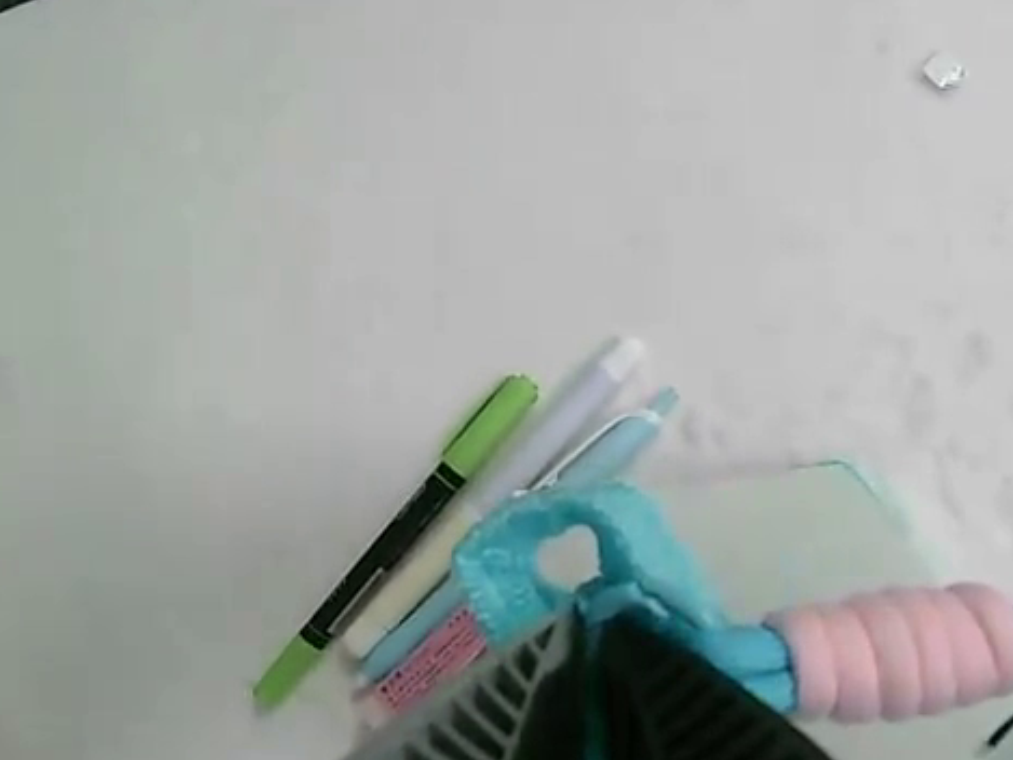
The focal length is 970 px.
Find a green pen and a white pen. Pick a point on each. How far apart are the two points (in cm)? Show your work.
Green pen: pixel (508, 404), depth ≈ 31.8 cm
White pen: pixel (595, 383), depth ≈ 31.9 cm
Difference in the image plane ≈ 2.9 cm
Depth difference = 31.9 - 31.8 = 0.1 cm
Total distance = √(difference in the image plane² + depth difference²) = √(2.9² + 0.1²) = 2.9 cm
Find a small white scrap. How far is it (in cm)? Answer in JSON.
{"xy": [947, 72], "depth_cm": 32.3}
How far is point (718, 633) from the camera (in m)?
0.126
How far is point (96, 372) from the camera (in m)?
0.351
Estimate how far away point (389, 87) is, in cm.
35.0
